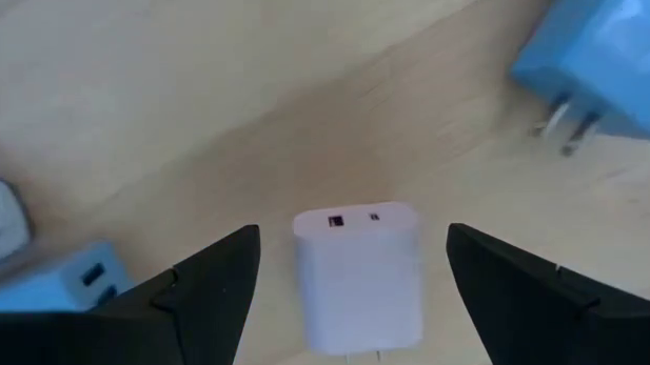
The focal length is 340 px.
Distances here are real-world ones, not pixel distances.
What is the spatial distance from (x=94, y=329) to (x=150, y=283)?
1.10 inches

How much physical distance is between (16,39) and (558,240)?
8.18 inches

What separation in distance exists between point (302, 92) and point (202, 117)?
36 mm

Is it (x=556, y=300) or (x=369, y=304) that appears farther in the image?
(x=369, y=304)

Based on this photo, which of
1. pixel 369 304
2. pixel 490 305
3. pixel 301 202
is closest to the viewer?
pixel 490 305

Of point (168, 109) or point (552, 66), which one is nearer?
point (552, 66)

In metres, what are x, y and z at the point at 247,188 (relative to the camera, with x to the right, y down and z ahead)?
(-0.028, 0.002, 0.126)

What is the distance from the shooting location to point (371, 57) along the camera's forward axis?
11.6cm

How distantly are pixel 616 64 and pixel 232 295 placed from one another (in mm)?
121

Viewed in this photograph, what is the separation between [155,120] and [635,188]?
183mm

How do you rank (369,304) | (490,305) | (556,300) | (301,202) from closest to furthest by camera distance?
(556,300), (490,305), (369,304), (301,202)

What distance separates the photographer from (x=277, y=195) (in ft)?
0.416

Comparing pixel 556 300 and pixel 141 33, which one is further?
pixel 141 33

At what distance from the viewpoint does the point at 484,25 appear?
115 mm

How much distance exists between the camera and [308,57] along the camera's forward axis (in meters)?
0.115

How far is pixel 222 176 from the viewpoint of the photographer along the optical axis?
124mm

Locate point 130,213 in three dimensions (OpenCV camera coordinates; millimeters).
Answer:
(-72, 11, 126)

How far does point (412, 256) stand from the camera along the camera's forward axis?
106 mm

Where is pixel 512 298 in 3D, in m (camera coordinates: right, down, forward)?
(0.042, 0.026, 0.075)

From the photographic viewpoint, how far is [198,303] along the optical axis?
66mm

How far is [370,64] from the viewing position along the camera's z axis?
11.7 cm

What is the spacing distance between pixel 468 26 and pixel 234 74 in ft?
0.265

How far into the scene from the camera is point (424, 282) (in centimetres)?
13.9
